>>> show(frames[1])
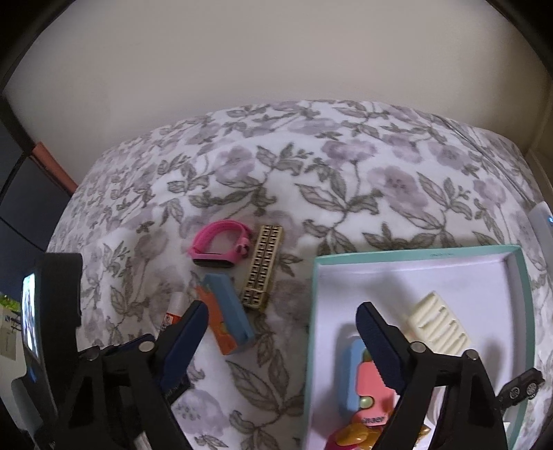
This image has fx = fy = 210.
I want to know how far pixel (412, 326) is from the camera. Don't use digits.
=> eleven centimetres
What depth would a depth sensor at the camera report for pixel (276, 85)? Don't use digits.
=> thirty-two centimetres
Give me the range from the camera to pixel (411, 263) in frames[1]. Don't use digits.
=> sixteen centimetres
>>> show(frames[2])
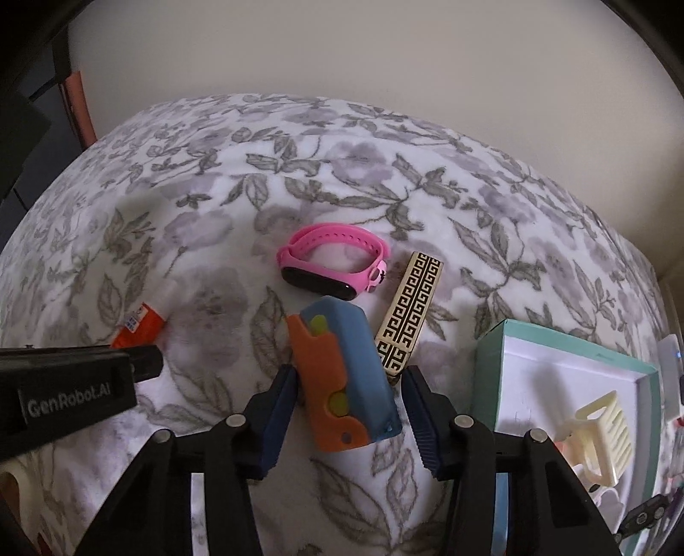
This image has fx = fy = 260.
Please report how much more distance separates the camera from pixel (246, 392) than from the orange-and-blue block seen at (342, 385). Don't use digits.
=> two centimetres
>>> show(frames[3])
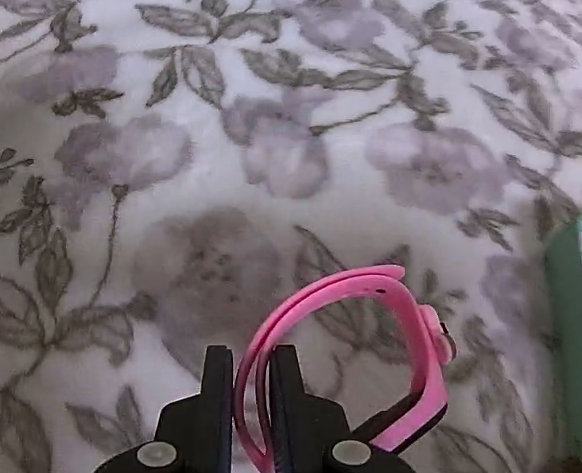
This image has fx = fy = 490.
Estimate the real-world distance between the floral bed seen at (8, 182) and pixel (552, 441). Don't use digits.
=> twenty-eight centimetres
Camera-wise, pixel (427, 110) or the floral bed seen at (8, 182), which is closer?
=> the floral bed seen at (8, 182)
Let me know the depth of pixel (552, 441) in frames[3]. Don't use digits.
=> nineteen centimetres
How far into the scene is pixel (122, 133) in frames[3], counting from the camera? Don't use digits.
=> twenty-three centimetres
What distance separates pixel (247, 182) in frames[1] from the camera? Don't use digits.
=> twenty-five centimetres
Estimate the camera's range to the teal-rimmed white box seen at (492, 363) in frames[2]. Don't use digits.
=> eleven centimetres
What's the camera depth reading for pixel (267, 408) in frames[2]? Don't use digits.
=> eight centimetres
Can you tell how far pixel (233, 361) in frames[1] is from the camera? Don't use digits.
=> sixteen centimetres
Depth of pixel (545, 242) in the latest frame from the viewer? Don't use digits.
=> twenty-three centimetres
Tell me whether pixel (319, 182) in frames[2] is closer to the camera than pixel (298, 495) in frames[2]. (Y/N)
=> N
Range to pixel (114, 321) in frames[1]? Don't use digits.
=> twenty centimetres
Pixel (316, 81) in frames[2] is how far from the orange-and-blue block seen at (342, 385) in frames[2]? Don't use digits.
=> forty-five centimetres
